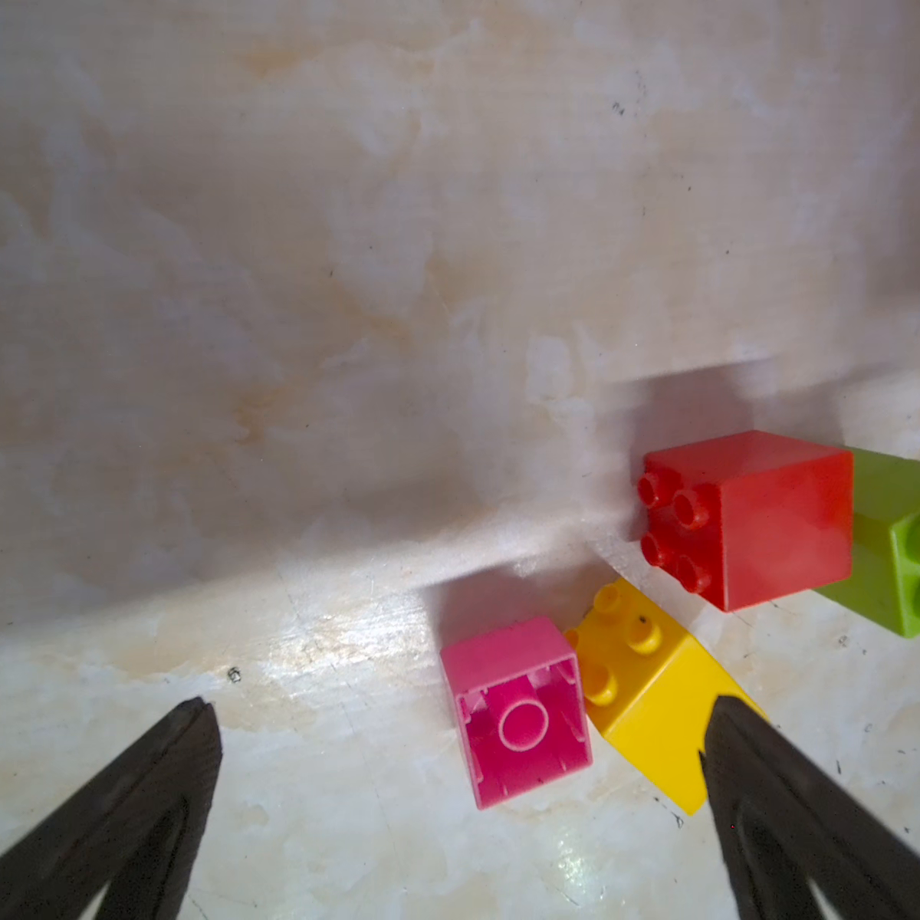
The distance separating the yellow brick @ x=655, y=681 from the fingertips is 0.06 m.
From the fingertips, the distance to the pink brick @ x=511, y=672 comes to 0.03 m.
